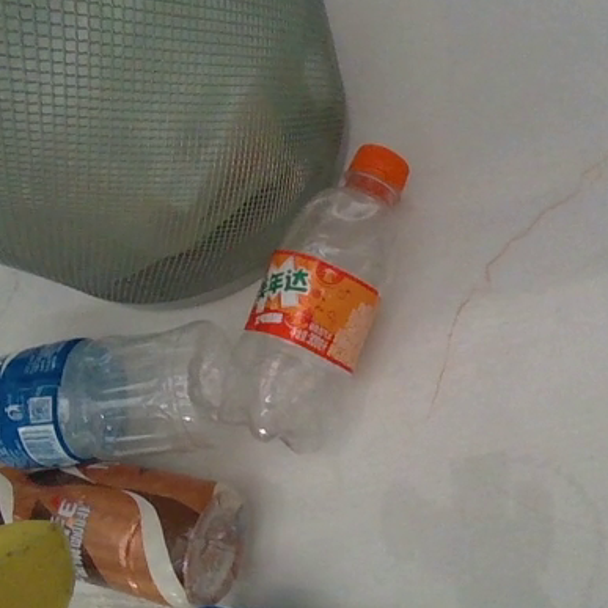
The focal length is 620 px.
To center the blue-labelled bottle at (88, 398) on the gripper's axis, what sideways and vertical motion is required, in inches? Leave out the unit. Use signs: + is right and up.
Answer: [-5.4, -3.4]
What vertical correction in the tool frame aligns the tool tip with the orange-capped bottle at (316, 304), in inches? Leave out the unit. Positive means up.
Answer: -1.7
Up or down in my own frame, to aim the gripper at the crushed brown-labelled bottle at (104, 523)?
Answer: down
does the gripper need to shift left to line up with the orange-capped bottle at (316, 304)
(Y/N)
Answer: Y
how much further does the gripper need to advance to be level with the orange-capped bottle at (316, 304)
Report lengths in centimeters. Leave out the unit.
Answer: 19.1
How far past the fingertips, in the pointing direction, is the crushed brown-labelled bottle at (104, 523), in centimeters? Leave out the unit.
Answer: 13.9
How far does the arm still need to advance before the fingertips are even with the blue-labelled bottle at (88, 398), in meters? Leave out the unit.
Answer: 0.178
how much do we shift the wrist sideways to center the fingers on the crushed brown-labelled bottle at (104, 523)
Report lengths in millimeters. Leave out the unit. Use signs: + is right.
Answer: -122
